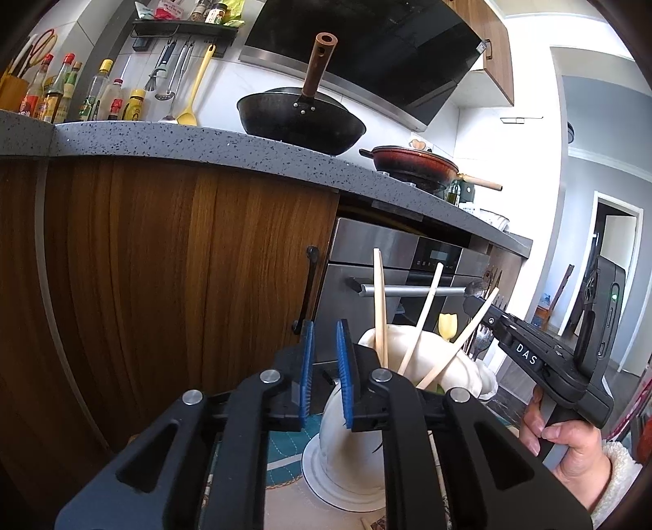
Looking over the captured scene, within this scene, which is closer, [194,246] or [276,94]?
[194,246]

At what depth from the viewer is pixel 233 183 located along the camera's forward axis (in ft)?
1.00

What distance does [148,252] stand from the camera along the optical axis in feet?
0.92

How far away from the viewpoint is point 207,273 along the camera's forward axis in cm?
32.8

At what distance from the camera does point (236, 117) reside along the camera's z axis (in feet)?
2.38

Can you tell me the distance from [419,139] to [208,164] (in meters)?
1.17

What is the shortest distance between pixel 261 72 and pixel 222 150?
28.87 inches

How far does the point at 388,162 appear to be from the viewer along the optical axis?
76.7 cm

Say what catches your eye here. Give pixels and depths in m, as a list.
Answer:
- teal patterned mat [285, 444]: 0.201 m
- cream ceramic holder [359, 440]: 0.118 m

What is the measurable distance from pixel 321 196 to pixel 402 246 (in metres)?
0.20

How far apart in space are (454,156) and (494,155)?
28.1 cm

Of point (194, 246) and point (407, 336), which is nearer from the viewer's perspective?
point (407, 336)

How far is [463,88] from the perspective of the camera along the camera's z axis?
0.93m

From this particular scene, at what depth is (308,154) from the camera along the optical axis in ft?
1.02

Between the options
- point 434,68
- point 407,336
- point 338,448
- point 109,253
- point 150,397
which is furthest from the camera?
point 434,68

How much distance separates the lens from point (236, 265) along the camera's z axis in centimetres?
34.5

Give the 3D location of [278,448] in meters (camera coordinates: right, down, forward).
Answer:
(-0.042, 0.175, 0.194)

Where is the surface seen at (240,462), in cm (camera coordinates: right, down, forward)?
(-1.8, 4.3, 4.1)
